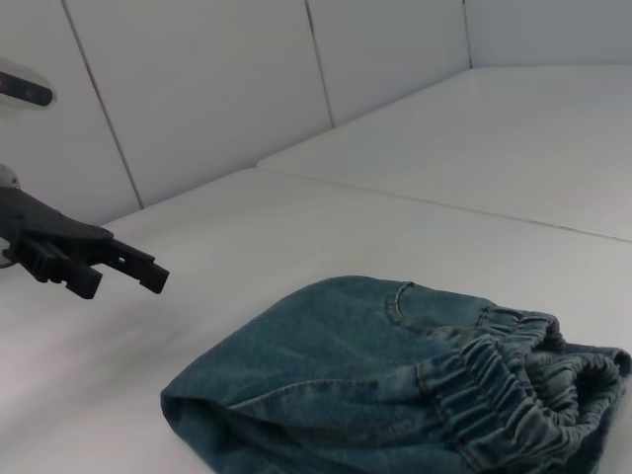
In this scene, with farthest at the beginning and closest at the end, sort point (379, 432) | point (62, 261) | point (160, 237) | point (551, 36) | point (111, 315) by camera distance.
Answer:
point (551, 36) → point (160, 237) → point (111, 315) → point (62, 261) → point (379, 432)

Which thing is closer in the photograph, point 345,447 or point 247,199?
point 345,447

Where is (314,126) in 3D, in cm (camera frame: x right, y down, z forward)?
(-1.4, -19.9, 106.6)

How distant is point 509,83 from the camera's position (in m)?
1.10

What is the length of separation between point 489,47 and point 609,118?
0.44 m

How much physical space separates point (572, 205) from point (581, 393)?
1.008ft

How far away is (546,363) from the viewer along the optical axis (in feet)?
1.10

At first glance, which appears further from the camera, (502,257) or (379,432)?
(502,257)

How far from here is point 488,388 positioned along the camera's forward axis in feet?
0.98

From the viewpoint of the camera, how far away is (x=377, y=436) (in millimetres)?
313

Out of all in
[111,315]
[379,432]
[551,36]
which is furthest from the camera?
[551,36]

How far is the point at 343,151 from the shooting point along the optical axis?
96.9cm

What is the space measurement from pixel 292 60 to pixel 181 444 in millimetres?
738

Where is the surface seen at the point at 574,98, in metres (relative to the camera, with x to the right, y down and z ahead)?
(0.388, -0.216, 0.929)

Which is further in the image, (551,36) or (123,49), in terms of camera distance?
(551,36)

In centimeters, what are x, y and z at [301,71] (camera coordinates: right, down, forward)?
(-3.5, -28.3, 101.6)

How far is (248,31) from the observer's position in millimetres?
940

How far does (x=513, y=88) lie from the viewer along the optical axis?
42.05 inches

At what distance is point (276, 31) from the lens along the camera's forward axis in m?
0.97

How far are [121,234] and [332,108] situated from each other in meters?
0.44

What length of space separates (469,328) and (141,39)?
26.53 inches

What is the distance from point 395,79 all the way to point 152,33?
0.47 metres

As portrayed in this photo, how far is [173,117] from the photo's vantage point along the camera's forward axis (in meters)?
0.91
